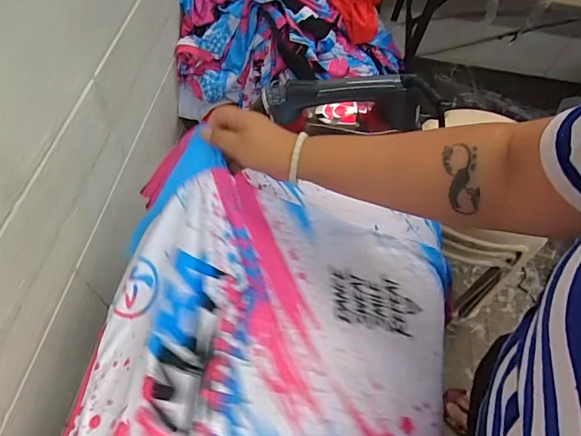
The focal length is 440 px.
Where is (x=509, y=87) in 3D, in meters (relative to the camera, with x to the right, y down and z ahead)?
(0.849, -0.517, 1.721)

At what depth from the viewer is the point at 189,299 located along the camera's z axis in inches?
18.27

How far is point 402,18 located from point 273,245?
5.021 ft

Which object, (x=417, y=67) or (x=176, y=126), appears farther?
(x=417, y=67)

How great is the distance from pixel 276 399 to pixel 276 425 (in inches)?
0.86

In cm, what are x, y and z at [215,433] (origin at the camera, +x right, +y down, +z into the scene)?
(-7.0, 19.6, 42.3)

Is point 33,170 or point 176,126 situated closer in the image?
point 33,170

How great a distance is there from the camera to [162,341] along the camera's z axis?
439mm

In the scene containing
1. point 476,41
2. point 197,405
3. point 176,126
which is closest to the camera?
point 197,405

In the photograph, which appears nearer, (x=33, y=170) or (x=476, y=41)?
(x=33, y=170)

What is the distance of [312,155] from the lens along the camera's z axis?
46.6 cm

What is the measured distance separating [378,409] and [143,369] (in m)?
0.231

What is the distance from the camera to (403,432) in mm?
452

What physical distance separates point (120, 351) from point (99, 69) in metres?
0.382

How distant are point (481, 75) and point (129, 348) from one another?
174.5cm

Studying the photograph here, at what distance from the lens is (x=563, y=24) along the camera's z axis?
1599 mm

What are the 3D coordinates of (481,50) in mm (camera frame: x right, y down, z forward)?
(738, -657, 1692)

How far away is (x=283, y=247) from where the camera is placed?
20.05 inches

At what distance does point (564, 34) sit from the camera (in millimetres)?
1626

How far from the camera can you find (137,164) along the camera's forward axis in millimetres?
816

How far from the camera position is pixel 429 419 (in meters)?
0.472

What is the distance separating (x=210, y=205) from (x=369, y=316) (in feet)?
0.702

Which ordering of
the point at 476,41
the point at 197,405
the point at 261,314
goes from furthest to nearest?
the point at 476,41 → the point at 261,314 → the point at 197,405
